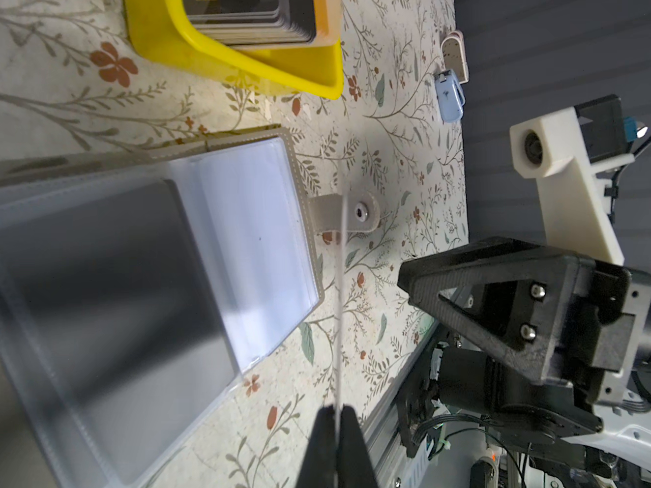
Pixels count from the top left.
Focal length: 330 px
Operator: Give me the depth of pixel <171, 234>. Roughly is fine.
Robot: 12 cm.
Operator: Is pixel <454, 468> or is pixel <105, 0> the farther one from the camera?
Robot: Pixel <454, 468>.
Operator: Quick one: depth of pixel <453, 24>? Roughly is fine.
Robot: 52 cm.
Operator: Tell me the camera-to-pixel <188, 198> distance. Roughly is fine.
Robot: 13 cm.
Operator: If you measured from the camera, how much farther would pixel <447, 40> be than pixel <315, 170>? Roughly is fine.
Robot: 23 cm.
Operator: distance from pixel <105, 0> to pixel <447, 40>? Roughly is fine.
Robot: 45 cm.
